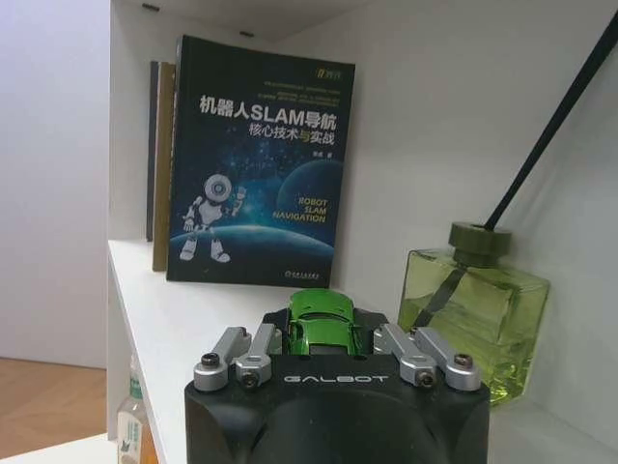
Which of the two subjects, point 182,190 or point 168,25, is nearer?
point 182,190

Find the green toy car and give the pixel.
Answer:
(323, 323)

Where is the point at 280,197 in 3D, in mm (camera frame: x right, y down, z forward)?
(-26, -39, 396)

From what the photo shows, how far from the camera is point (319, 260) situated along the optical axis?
41.0 centimetres

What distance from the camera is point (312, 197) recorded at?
40.1 cm

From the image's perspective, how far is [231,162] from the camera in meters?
0.381

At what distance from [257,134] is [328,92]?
8.3 cm

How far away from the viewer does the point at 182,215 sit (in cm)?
38.5

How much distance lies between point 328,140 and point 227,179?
0.368 feet

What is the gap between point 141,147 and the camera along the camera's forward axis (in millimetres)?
490

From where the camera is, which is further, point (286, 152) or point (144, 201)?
point (144, 201)

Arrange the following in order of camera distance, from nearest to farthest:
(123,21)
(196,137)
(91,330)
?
(196,137), (123,21), (91,330)

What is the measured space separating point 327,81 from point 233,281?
228mm

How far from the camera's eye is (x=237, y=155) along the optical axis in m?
0.380

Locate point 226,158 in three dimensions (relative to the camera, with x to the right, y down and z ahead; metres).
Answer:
(-0.079, -0.078, 0.380)

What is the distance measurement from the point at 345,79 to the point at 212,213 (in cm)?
18.9

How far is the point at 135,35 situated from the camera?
45.9 cm

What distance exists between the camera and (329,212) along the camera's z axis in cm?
40.6

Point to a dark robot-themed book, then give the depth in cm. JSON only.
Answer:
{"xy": [260, 161], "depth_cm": 38.5}
